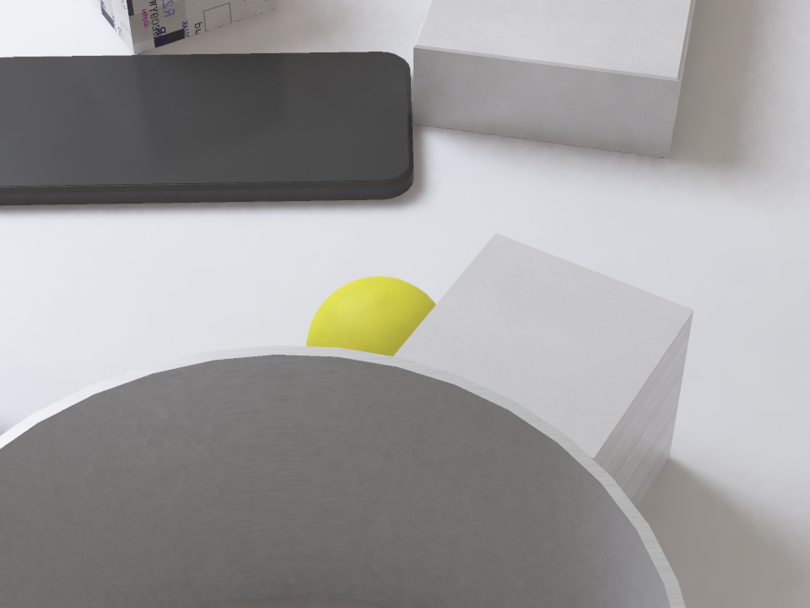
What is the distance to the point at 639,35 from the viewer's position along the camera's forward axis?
57.8 centimetres

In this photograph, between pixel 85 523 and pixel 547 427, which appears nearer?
pixel 547 427

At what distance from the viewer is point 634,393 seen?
1.388ft

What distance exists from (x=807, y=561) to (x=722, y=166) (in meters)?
0.170

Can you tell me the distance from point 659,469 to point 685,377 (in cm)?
4.0

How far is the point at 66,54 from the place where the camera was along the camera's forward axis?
63.0cm

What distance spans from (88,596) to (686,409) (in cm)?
18.9

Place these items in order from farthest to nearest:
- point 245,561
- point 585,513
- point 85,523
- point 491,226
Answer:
point 491,226 > point 245,561 > point 85,523 > point 585,513

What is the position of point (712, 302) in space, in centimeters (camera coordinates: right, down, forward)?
(9.9, 0.0, 53.3)

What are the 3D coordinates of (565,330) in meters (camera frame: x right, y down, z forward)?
(0.043, 0.007, 0.439)

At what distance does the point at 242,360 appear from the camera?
1.265ft

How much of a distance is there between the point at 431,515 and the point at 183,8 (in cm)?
28.5

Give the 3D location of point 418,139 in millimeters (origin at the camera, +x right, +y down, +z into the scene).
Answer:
(5, -59, 593)

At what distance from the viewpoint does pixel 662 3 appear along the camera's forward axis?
59.1 cm

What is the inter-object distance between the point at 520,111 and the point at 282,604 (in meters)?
0.215

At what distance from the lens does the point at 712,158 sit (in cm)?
58.4

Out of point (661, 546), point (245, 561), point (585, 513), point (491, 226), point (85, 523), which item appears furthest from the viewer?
point (491, 226)

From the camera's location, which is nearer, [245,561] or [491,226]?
[245,561]

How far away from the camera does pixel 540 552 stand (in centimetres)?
39.4

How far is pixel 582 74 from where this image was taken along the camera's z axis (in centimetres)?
56.7

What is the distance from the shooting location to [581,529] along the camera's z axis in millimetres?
373

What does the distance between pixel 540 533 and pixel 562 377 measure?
52 mm

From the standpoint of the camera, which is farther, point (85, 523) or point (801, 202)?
point (801, 202)
